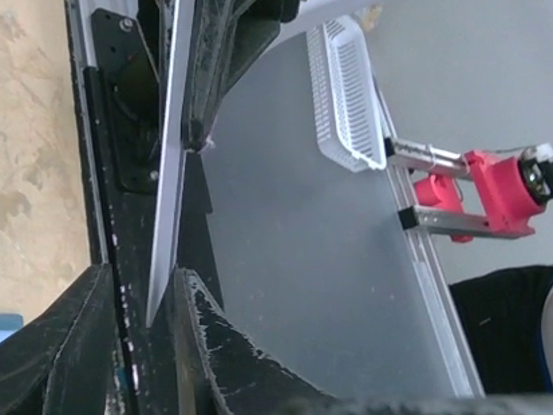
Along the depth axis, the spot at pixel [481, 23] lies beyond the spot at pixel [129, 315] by 2.067 metres.
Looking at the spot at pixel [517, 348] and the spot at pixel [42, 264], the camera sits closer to the spot at pixel [42, 264].
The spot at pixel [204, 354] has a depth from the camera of 0.088 metres.
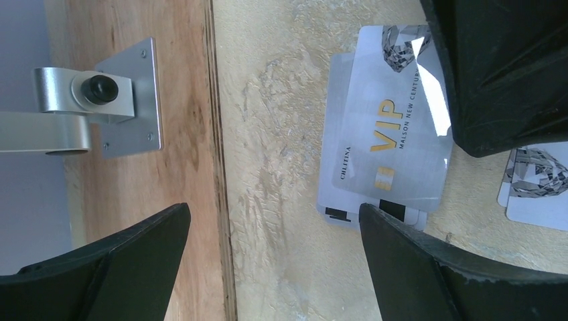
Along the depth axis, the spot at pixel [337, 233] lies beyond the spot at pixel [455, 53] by 0.099 metres.
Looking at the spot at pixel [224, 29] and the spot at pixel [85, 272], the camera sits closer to the spot at pixel [85, 272].
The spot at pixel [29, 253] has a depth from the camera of 0.351 metres.
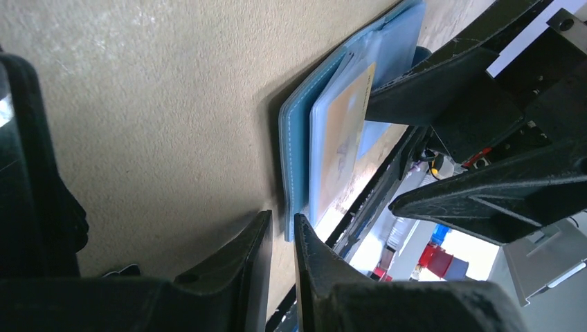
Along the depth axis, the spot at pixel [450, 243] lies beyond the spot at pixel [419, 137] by 2.296 metres.
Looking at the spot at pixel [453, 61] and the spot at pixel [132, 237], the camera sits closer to the spot at pixel [132, 237].
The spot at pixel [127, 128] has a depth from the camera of 0.075 metres.
